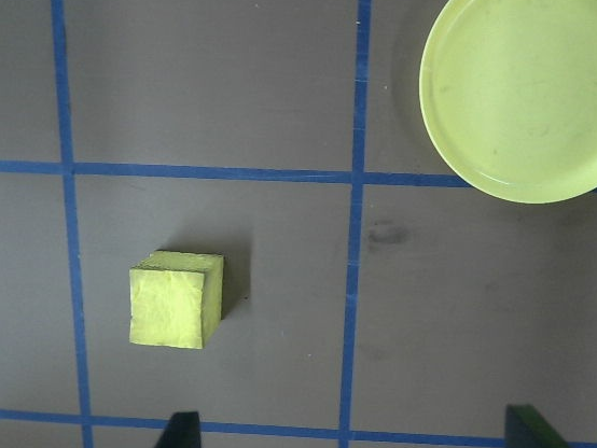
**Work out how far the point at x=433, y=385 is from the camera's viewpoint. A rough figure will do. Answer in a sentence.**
The camera is 17 in from the point at x=433, y=385.

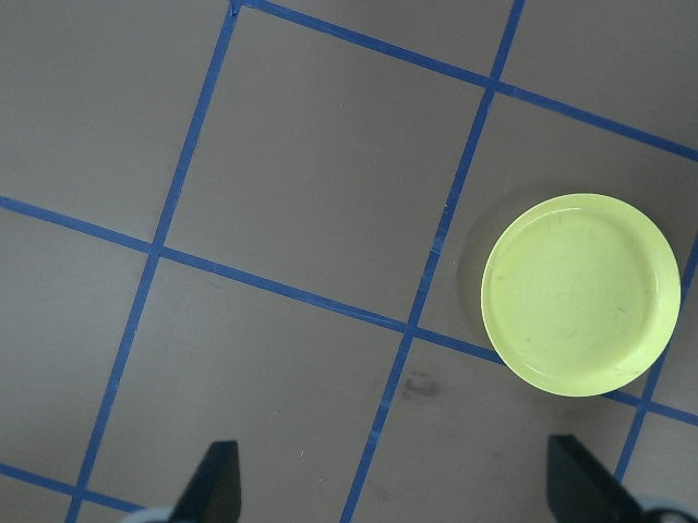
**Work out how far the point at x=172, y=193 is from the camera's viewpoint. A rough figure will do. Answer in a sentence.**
The camera is 18 in from the point at x=172, y=193.

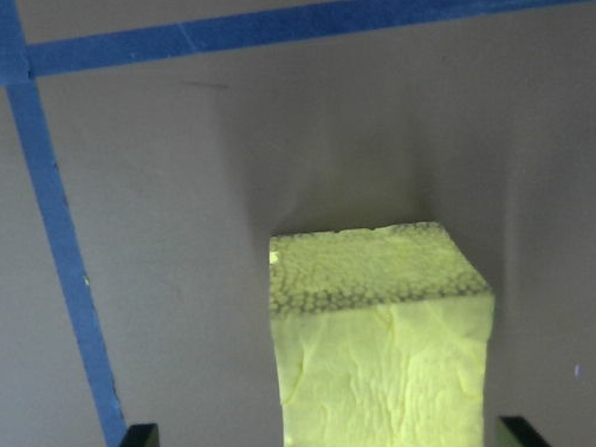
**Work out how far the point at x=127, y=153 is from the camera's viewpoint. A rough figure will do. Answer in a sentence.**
The camera is 7 in from the point at x=127, y=153.

